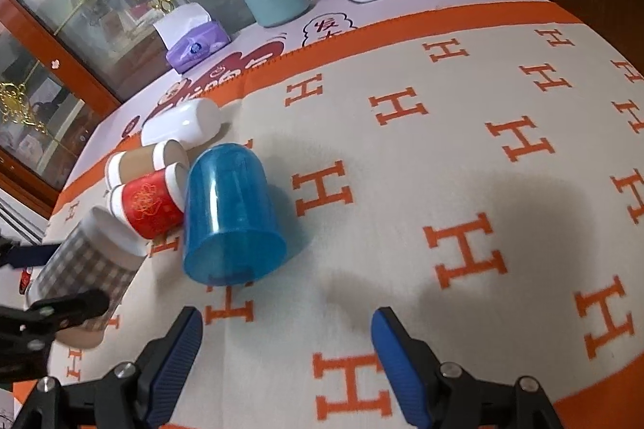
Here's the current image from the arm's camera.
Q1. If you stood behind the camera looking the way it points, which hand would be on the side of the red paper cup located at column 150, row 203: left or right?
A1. Left

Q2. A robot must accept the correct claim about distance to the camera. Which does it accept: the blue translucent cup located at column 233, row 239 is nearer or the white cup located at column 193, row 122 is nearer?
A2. The blue translucent cup is nearer

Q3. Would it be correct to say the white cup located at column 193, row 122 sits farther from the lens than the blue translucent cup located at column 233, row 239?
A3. Yes

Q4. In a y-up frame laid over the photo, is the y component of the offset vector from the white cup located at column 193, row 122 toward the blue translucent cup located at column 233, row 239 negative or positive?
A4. Negative

